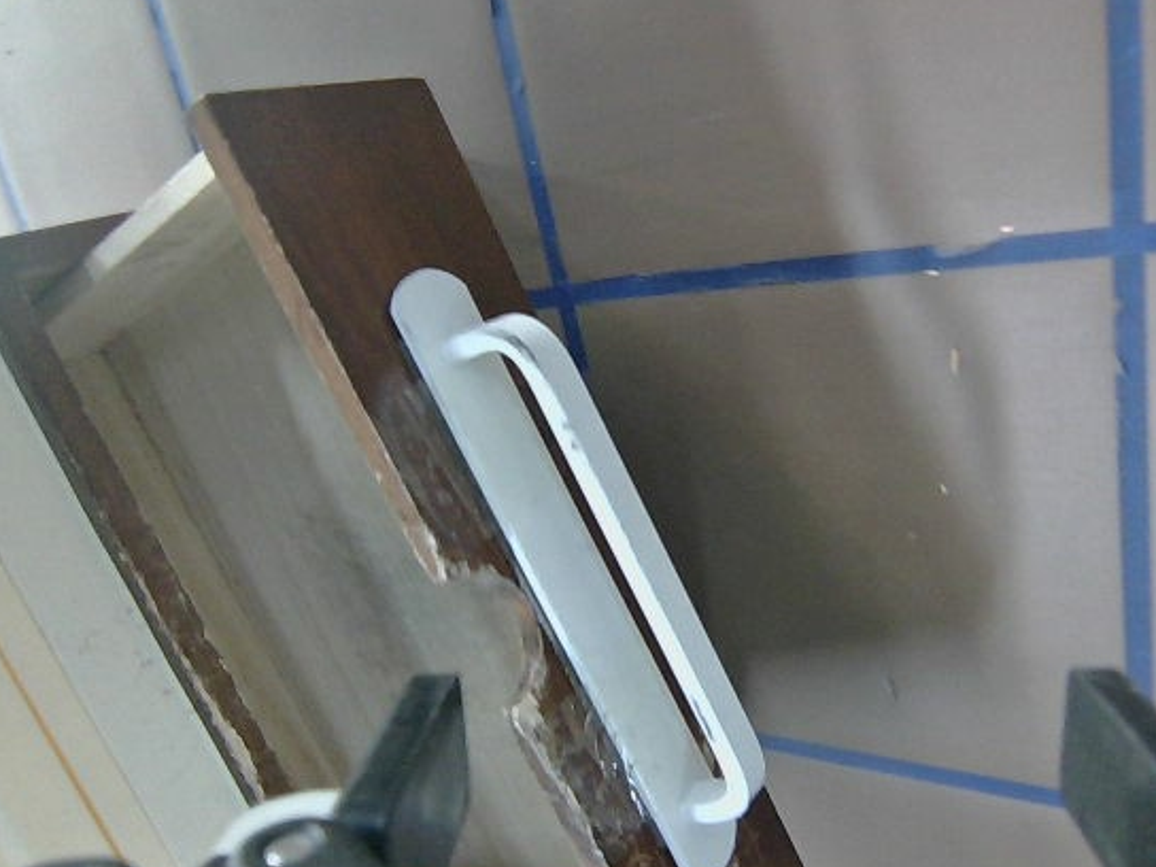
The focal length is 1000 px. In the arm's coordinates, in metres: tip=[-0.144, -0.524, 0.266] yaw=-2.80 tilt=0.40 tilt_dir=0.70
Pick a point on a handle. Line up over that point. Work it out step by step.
Handle: pixel (457, 349)
Where the gripper would land: (967, 351)
Gap right in the image ~ -0.119 m
Gap up in the image ~ 0.024 m
Image right, in the arm's axes = (cos(yaw), sin(yaw)) = (cos(-2.80), sin(-2.80)) = (-0.942, -0.335)
Image up, in the arm's axes = (-sin(yaw), cos(yaw)) = (0.335, -0.942)
Move = gap right * image right + gap up * image up = -0.119 * (-0.942, -0.335) + 0.024 * (0.335, -0.942) = (0.120, 0.017) m
New position = tip + move = (-0.144, -0.524) + (0.120, 0.017) = (-0.024, -0.507) m
Length of the move = sqrt(0.120**2 + 0.017**2) = 0.121 m
Lined up already (within 0.02 m)? 0.121 >= 0.02, so no
